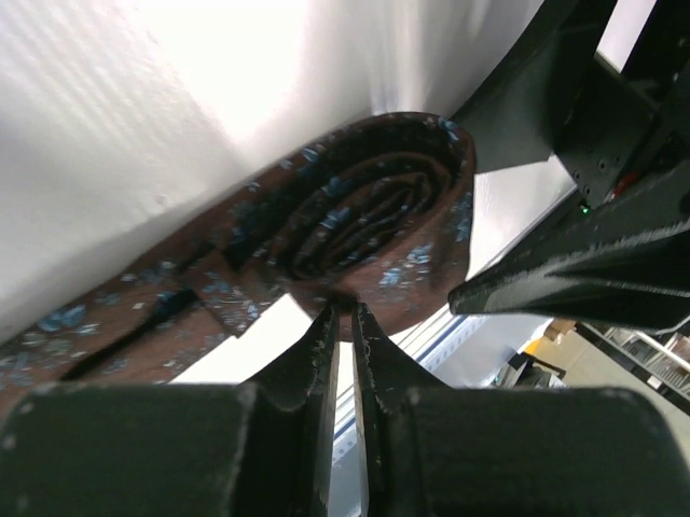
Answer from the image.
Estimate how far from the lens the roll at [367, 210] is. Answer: 14.1 cm
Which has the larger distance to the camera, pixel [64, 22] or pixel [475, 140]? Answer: pixel [475, 140]
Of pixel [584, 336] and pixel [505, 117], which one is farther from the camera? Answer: pixel [584, 336]
